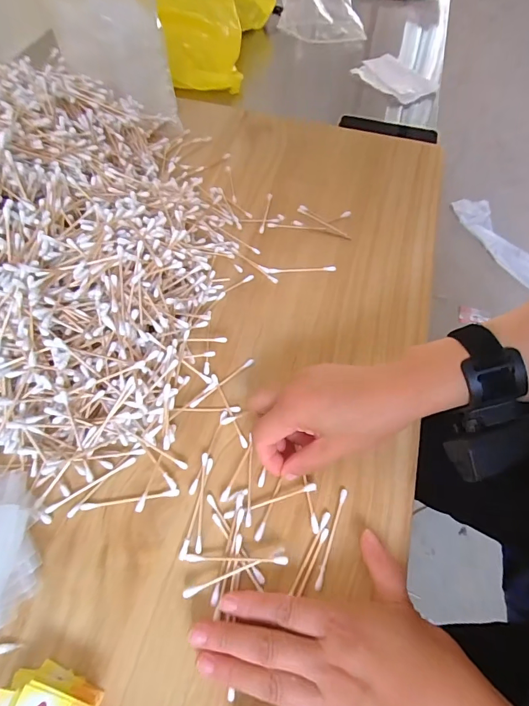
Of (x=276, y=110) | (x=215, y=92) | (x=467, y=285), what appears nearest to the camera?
(x=215, y=92)

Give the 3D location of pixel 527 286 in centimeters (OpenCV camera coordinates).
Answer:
(73.1, -18.5, 108.5)

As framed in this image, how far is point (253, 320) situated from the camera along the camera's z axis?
0.401m

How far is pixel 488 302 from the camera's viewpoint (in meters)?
1.071

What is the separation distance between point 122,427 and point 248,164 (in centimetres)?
38.7

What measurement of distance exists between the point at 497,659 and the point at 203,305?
36.9cm

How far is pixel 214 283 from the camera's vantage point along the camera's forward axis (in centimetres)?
42.1

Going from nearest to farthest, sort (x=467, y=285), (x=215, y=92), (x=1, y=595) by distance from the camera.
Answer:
(x=1, y=595)
(x=215, y=92)
(x=467, y=285)

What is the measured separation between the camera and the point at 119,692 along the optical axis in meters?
0.251

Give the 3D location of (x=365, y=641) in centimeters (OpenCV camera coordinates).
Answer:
(5.8, 16.6, 23.0)

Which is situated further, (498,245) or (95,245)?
(498,245)

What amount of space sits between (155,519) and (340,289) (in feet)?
0.910

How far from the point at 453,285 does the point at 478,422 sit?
0.959 metres

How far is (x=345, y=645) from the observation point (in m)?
0.233

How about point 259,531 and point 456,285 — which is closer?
point 259,531

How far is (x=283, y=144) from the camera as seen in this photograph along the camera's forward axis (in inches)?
22.01

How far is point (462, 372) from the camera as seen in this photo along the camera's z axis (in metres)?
0.251

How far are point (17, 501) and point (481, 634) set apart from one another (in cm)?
36.8

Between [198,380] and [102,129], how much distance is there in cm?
29.5

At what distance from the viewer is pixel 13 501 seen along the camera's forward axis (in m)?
0.300

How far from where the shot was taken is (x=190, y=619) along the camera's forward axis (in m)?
0.268

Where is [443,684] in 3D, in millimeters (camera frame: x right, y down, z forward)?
(92, 170, 204)

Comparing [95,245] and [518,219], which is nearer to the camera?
[95,245]
